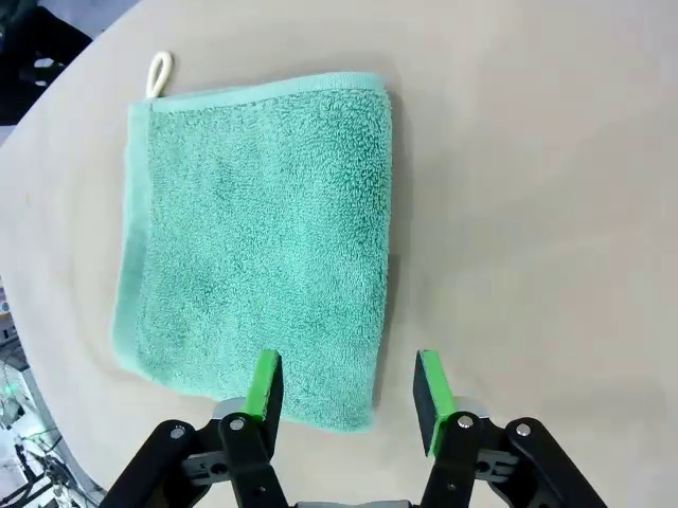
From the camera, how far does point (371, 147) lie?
154 millimetres

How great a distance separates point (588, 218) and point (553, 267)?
0.027 m

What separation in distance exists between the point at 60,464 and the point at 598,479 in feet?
5.344

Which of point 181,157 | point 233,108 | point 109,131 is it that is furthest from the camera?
point 109,131

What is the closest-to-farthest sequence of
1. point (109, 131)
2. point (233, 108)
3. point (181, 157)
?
1. point (233, 108)
2. point (181, 157)
3. point (109, 131)

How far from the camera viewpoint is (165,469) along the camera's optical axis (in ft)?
0.268

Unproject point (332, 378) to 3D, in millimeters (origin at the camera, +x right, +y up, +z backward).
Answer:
(-5, -58, -188)

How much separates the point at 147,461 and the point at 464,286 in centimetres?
14.6

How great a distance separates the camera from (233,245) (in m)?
0.197

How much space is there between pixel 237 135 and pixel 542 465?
182 millimetres

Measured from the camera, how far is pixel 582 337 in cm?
15.3

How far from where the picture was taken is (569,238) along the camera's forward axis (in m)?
0.145

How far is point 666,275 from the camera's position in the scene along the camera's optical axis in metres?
0.128

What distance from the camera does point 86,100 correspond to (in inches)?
9.97

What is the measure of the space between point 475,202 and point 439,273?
0.122 feet

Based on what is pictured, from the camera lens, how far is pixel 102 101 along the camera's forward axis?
24.4 cm

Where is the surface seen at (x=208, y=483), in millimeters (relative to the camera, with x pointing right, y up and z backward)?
(-39, -64, -95)

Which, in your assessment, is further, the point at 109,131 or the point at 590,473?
the point at 109,131

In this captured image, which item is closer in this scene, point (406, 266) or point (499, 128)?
point (499, 128)

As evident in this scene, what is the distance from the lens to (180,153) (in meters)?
0.195

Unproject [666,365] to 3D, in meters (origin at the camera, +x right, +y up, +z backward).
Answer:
(0.160, -0.050, -0.135)

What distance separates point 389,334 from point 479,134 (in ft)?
0.353

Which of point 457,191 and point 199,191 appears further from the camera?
point 199,191
